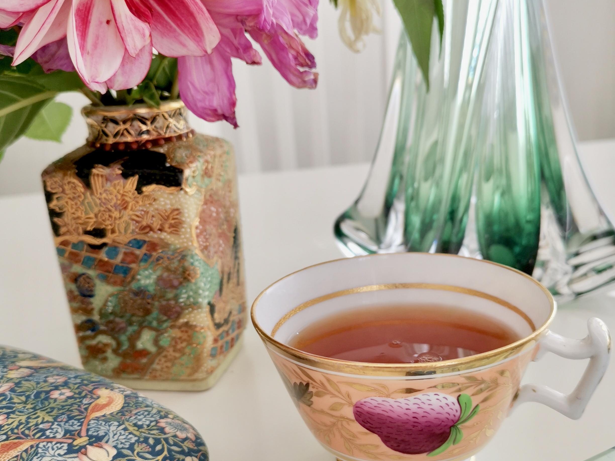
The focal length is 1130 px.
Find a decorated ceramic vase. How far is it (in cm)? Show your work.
Position in the image: (149, 247)
Edge pixels: (130, 109), (171, 387)
Size in pixels = √((171 − 130)² + (387 − 109)²) = 281 px
Physical size ≈ 11.1 cm
Distance = focal length × physical size ÷ size in pixels = 1130 × 11.1 ÷ 281 = 44.6 cm
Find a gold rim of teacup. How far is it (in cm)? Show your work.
Position in the image: (402, 367)
Edge pixels: (256, 329), (548, 326)
Size in pixels = √((548 − 256)² + (329 − 326)²) = 292 px
Physical size ≈ 9.0 cm
Distance = focal length × physical size ÷ size in pixels = 1130 × 9.0 ÷ 292 = 34.8 cm
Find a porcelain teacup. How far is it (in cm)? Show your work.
Position in the image: (428, 390)
Edge pixels: (279, 368), (607, 363)
Size in pixels = √((607 − 279)² + (368 − 363)²) = 328 px
Physical size ≈ 10.8 cm
Distance = focal length × physical size ÷ size in pixels = 1130 × 10.8 ÷ 328 = 37.2 cm
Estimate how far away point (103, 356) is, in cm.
46.0
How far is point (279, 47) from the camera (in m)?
0.396
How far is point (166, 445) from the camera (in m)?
0.366
